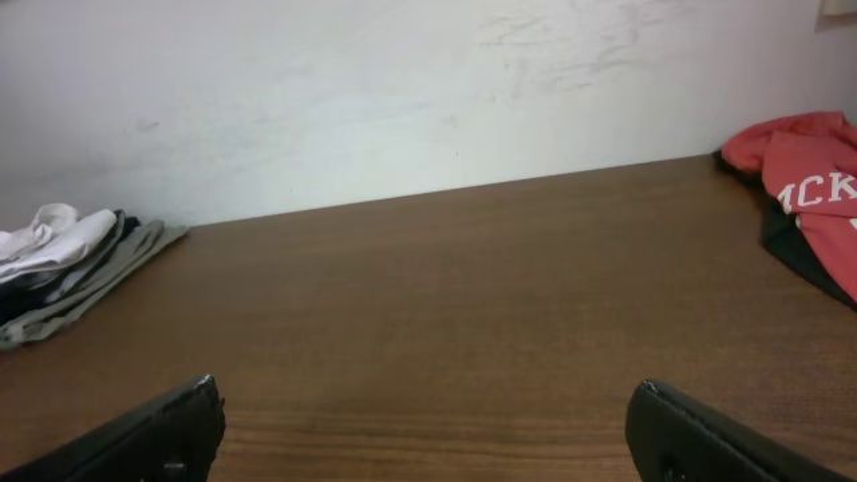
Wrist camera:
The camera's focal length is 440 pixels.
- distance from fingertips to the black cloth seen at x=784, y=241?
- 16.4 inches
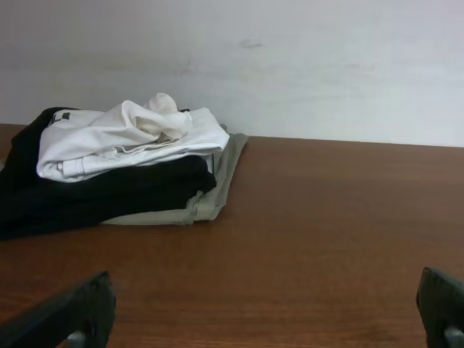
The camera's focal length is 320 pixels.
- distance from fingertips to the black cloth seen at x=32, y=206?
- 13.9 inches
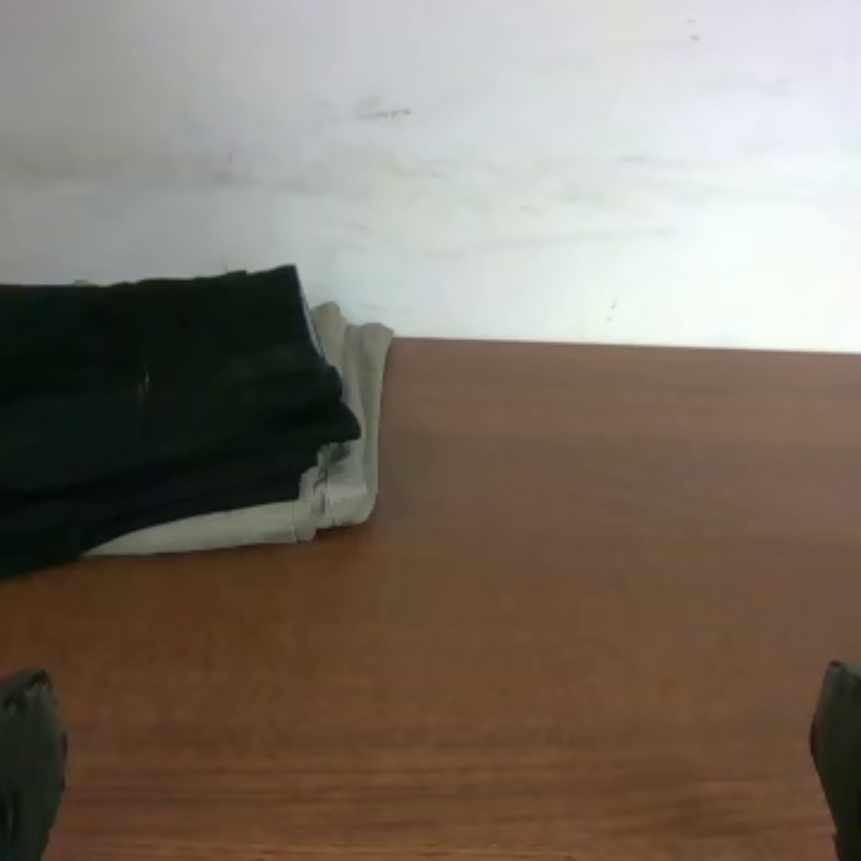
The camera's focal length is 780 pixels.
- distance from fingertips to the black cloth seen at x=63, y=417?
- 14.5 inches
